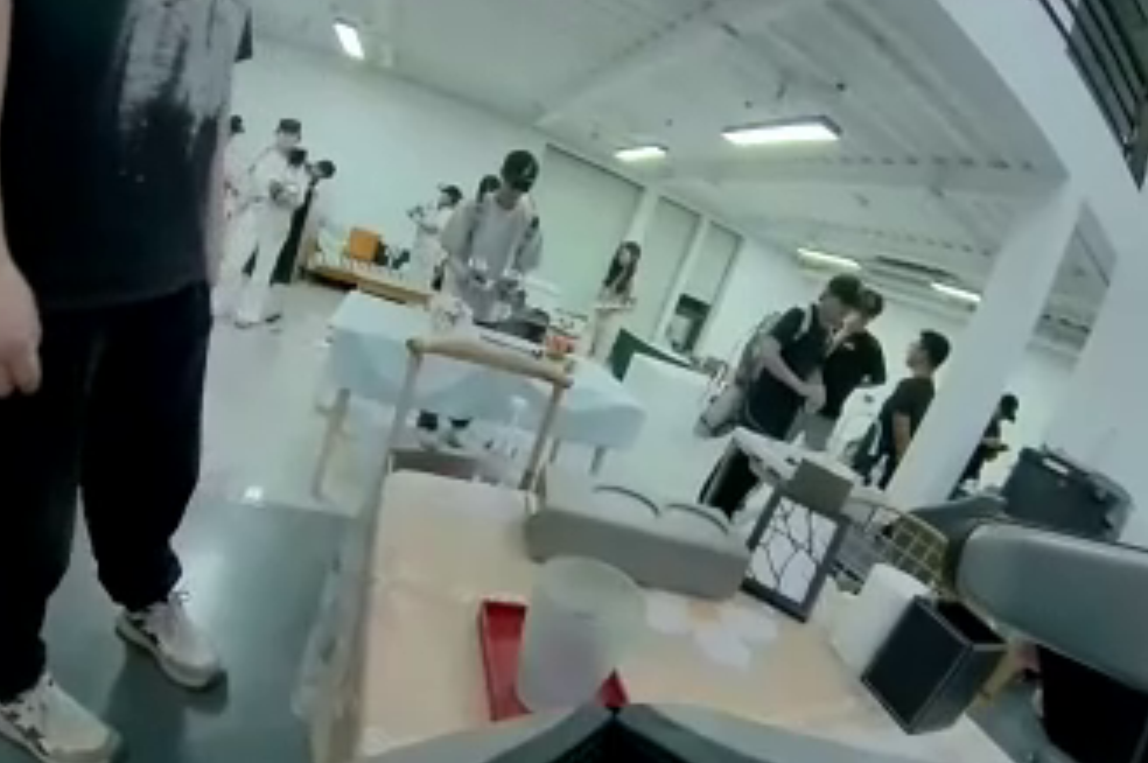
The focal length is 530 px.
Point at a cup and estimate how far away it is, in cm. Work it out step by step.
Location: (582, 614)
Edges: (527, 625), (625, 650)
Apparent span = √((625 - 527)² + (650 - 625)²) = 101 px
True span ≈ 6.6 cm
Distance = focal length × true span / apparent span = 530 × 6.6 / 101 = 34.6 cm
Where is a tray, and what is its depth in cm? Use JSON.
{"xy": [498, 621], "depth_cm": 41.9}
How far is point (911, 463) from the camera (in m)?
2.505
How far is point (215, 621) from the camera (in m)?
1.034
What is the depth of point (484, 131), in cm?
474.9
